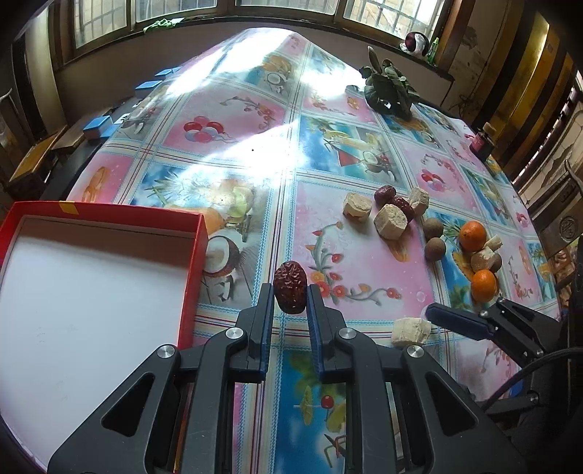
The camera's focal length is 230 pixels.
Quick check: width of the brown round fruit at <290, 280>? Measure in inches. 0.7
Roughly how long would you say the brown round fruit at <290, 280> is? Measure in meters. 0.030
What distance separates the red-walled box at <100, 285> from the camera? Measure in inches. 4.5
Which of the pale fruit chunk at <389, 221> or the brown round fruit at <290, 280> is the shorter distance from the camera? brown round fruit
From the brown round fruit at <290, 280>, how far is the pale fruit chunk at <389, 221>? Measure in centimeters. 10.8
